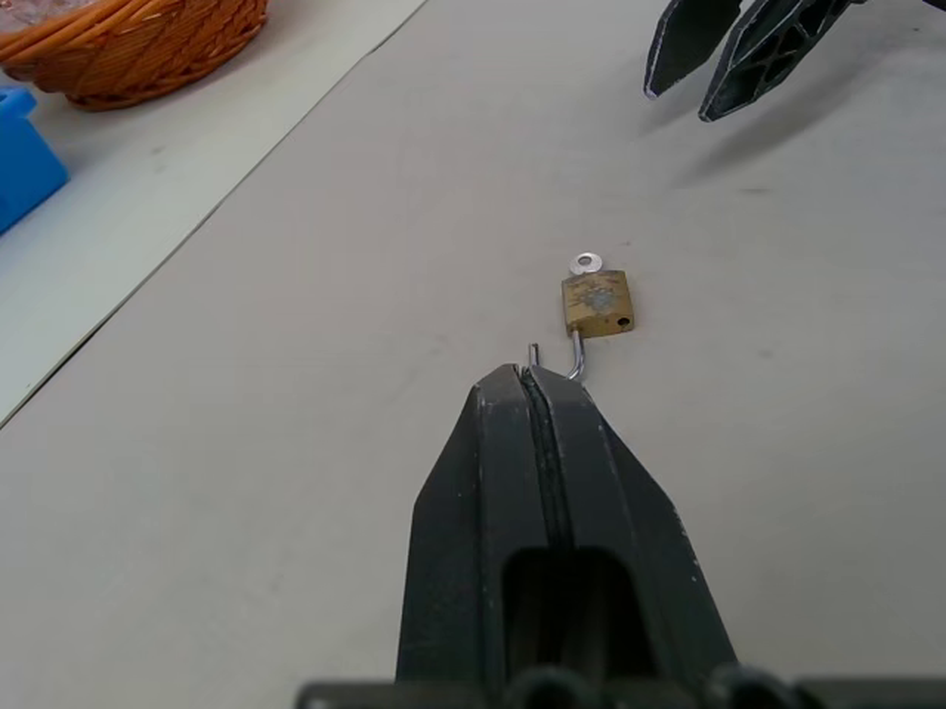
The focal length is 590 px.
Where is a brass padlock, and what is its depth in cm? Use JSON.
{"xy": [596, 296], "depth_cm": 21.1}
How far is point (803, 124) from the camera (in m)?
0.251
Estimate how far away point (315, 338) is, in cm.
25.0
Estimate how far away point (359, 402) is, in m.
0.222
